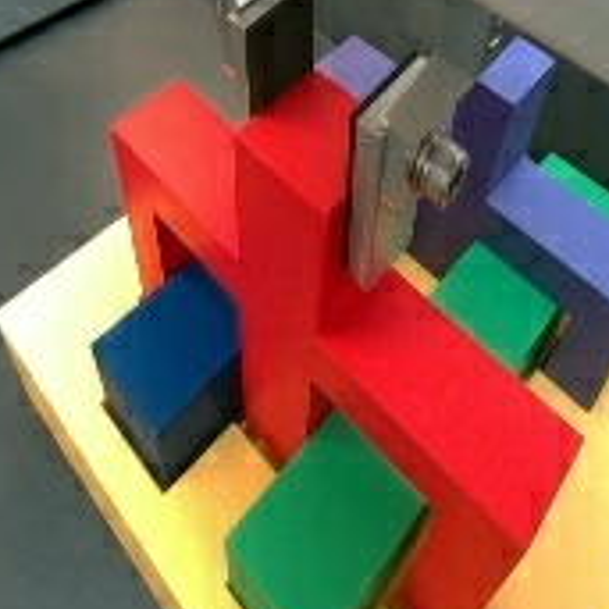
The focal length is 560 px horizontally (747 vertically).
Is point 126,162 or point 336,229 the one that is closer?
point 336,229

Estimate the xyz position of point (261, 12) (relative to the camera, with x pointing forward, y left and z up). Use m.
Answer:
(0.123, 0.009, 0.048)

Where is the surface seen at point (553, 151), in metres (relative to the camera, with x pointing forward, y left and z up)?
(0.352, -0.156, 0.072)

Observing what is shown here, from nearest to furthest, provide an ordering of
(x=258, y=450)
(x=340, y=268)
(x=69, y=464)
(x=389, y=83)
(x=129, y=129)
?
(x=389, y=83) → (x=340, y=268) → (x=129, y=129) → (x=258, y=450) → (x=69, y=464)

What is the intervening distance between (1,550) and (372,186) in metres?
0.211

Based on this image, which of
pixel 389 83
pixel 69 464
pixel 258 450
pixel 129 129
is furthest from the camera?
pixel 69 464

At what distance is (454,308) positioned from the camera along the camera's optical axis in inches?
8.25

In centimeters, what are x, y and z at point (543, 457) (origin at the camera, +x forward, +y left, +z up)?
(13.1, -5.6, -2.7)

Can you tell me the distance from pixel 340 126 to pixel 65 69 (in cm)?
34.1

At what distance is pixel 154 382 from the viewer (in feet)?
0.600

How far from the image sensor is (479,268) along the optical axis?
0.220 meters

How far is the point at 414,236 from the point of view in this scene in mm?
254

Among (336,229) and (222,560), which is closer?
(336,229)

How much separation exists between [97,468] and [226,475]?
46 millimetres

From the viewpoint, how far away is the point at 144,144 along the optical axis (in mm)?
177

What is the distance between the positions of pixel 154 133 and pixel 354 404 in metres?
0.094

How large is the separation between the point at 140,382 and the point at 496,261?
0.461 feet

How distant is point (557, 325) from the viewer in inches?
8.76

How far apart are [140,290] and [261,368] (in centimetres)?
8.6

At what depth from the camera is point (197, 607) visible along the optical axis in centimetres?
17.6

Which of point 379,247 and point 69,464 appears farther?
point 69,464

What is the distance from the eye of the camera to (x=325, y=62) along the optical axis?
0.256 metres

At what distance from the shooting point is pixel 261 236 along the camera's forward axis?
0.142 metres
